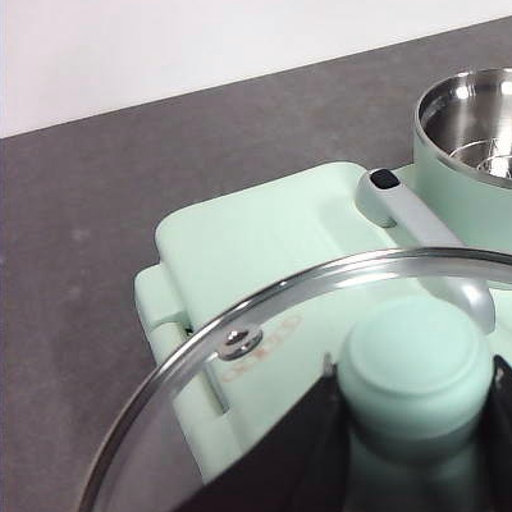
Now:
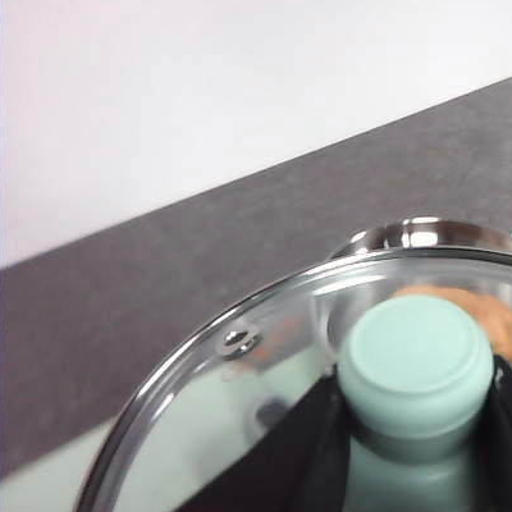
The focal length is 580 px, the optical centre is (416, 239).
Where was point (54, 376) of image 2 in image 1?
[203, 178]
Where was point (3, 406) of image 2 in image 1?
[165, 193]
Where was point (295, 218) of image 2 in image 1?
[397, 89]
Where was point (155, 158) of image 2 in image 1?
[285, 23]
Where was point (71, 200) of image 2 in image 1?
[216, 50]
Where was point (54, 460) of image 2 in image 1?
[221, 202]
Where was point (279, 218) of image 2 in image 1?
[384, 88]
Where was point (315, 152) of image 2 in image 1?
[419, 40]
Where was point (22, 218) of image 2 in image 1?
[178, 59]
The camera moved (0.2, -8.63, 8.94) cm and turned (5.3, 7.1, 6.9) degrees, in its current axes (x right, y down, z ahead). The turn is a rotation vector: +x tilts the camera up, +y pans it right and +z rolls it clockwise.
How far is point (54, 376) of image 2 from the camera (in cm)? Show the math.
Match in image 1: (203, 178)
Lens distortion: small
Without the rotation = (203, 178) rotated by (-5.3, -7.1, -6.9) degrees = (115, 262)
Disparity in y = 262 - 376 = -114 px
Pixels from centre = 262 - 239 = 23 px
Depth = (focal length * move down - pixels from centre * move ahead) / disparity = (580 * (-8.63) - 23 * 8.94) / (-114) = (-5005.4 - 205.62) / (-114) = -5211.02 / (-114) = 45.7 cm
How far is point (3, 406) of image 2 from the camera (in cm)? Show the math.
Match in image 1: (165, 193)
Lens distortion: small
Without the rotation = (165, 193) rotated by (-5.3, -7.1, -6.9) degrees = (74, 282)
Disparity in y = 282 - 406 = -124 px
Pixels from centre = 282 - 239 = 43 px
Depth = (focal length * move down - pixels from centre * move ahead) / disparity = (580 * (-8.63) - 43 * 8.94) / (-124) = (-5005.4 - 384.42) / (-124) = -5389.82 / (-124) = 43.5 cm
